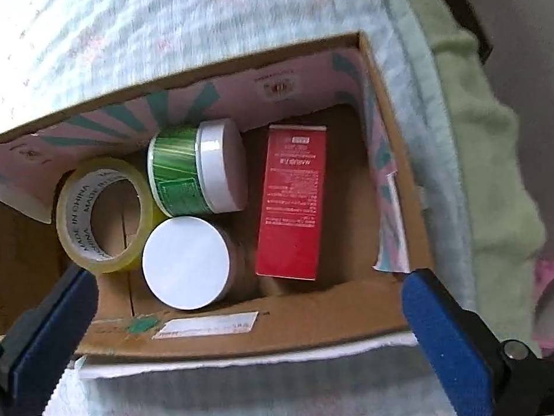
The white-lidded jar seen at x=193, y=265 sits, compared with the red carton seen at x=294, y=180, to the left in the photo.
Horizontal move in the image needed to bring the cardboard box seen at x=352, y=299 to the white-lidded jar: left.
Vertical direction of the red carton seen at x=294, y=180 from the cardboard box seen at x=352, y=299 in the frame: up
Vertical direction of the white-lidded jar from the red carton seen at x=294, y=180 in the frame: down
